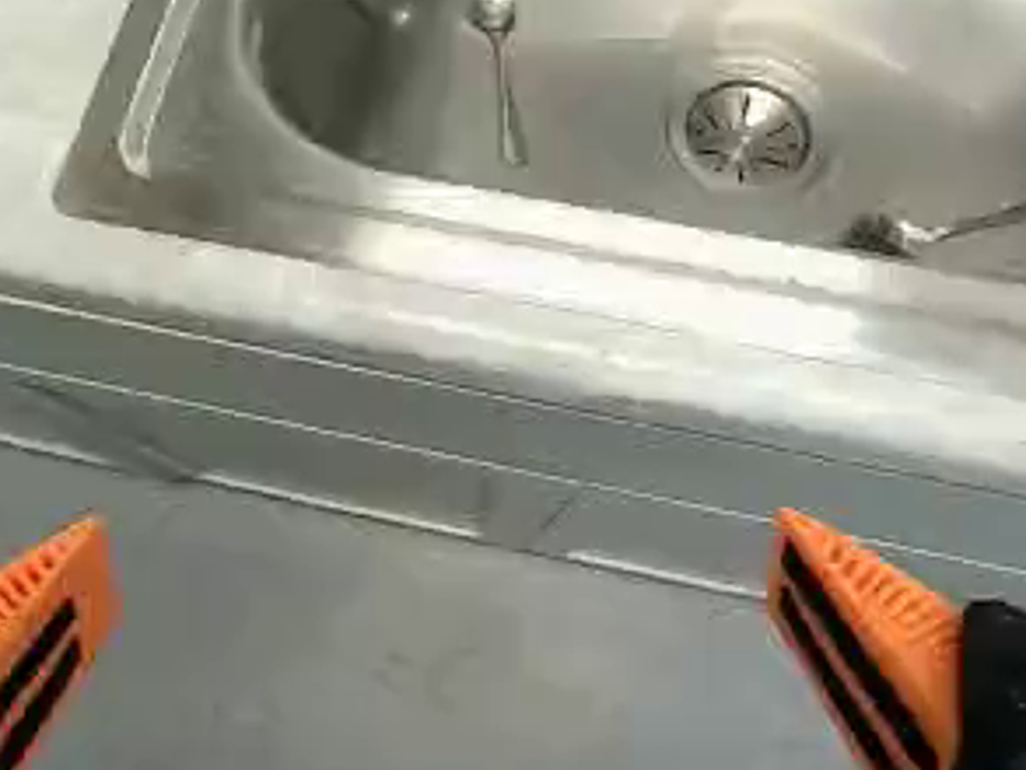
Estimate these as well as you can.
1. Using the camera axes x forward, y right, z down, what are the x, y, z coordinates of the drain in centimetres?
58.2, 21.5, -14.5
